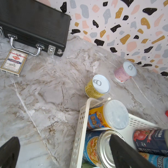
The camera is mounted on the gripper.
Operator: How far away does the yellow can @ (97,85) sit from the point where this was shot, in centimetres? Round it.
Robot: approx. 36 centimetres
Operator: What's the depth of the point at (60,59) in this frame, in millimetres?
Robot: approx. 406 millimetres
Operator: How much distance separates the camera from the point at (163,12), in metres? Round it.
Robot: approx. 0.47 metres
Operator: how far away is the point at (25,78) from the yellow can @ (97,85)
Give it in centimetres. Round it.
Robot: approx. 26 centimetres
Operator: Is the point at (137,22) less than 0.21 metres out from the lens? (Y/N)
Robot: N
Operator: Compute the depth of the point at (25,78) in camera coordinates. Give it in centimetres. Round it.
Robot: approx. 30 centimetres
